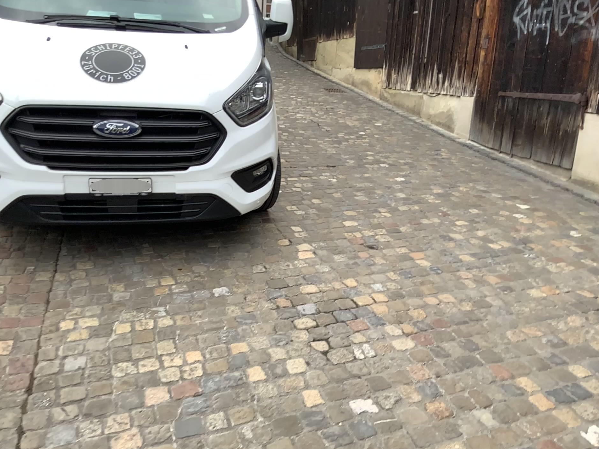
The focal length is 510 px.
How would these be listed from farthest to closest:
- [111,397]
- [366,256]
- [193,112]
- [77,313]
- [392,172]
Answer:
[392,172], [366,256], [193,112], [77,313], [111,397]

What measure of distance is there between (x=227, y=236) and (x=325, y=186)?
1344 mm

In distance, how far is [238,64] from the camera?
2.91m

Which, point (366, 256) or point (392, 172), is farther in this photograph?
point (392, 172)

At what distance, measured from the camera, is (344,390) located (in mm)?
2021

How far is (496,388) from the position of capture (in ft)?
6.79

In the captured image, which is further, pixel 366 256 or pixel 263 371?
pixel 366 256

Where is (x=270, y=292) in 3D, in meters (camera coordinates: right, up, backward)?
(-0.16, -0.36, -2.71)

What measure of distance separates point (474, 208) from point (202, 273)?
236 centimetres

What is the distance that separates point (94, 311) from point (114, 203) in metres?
0.85

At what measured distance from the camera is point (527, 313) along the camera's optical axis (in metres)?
2.62

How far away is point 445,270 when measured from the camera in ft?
10.00

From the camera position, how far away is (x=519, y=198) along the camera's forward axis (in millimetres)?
4460

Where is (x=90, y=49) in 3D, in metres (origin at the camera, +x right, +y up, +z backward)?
(-1.11, 0.93, -2.69)

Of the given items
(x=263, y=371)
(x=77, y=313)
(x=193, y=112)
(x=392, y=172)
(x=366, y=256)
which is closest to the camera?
(x=263, y=371)

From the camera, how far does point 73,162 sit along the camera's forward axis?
264cm

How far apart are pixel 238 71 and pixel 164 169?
2.30ft

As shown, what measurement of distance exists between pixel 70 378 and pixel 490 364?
1746 millimetres

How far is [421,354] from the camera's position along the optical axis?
2.26 metres

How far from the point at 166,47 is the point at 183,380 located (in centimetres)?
184

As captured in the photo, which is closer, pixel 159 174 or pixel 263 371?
pixel 263 371

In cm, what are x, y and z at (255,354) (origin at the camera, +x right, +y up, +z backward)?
(-19, -56, -221)

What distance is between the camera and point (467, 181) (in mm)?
4888
